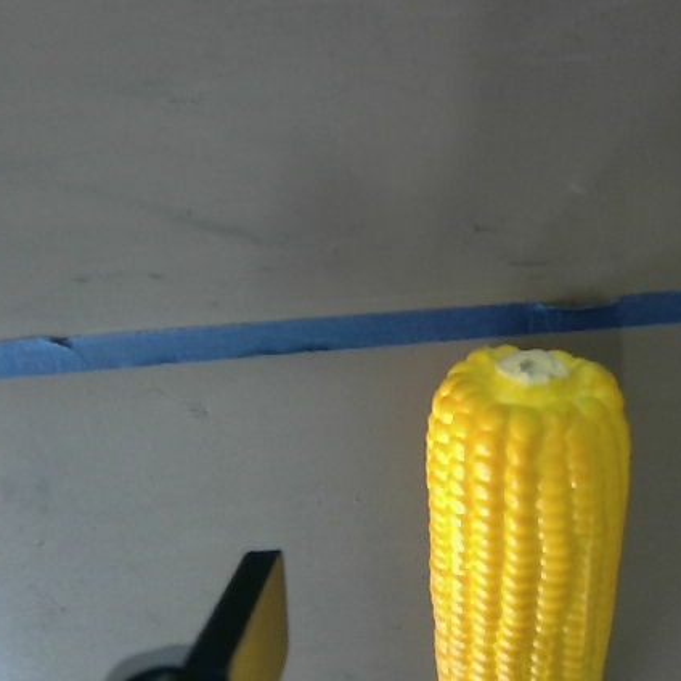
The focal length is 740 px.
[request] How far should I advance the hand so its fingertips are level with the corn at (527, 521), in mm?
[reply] 10 millimeters
